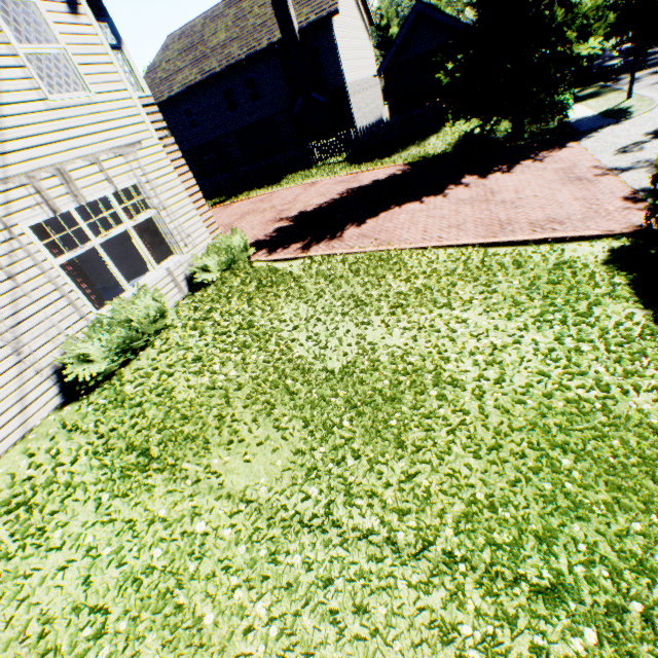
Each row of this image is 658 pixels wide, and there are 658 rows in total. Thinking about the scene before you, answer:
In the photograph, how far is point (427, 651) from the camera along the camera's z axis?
268 cm

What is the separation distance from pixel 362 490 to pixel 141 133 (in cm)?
913

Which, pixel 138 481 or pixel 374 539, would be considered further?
pixel 138 481

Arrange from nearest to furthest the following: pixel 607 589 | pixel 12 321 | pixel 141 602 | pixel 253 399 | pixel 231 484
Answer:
pixel 607 589 → pixel 141 602 → pixel 231 484 → pixel 253 399 → pixel 12 321

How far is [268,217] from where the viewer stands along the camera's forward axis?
576 inches

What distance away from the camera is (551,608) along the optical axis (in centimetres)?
270

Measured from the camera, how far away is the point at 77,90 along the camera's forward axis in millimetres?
6945

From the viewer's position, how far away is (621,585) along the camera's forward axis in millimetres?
2721

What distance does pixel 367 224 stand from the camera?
10.8m

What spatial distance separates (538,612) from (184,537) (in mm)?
3534

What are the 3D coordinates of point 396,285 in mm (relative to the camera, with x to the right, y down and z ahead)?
(1518, -985, 7418)

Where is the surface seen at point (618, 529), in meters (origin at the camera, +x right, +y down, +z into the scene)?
(2.71, 1.88, 3.08)

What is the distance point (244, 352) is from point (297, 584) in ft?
12.4

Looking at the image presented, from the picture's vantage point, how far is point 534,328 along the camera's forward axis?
536 centimetres

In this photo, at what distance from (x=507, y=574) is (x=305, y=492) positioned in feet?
6.91

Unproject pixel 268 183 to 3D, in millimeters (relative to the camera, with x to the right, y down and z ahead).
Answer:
(-3910, -9459, 21391)

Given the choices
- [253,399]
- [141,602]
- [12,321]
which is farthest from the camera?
[12,321]

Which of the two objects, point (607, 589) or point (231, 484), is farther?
point (231, 484)

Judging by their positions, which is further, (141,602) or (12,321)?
(12,321)

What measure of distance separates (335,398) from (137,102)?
8.41 m

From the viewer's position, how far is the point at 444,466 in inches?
151

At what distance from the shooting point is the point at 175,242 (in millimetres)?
8594

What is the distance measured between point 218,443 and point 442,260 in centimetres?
618
